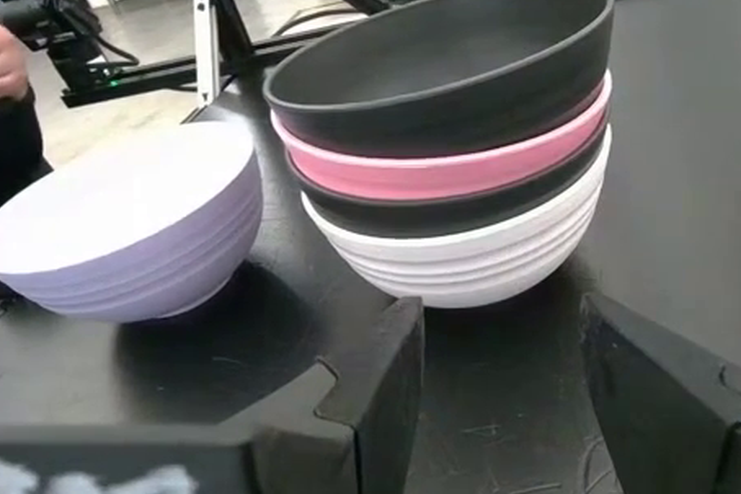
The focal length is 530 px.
Question: Which way, left or right, is the correct direction to pan the camera to centre the white bowl at (97, 230)?
Answer: Left

Question: Which vertical edge of the frame is not the closest one to the white bowl at (97, 230), right or left?
Answer: Right

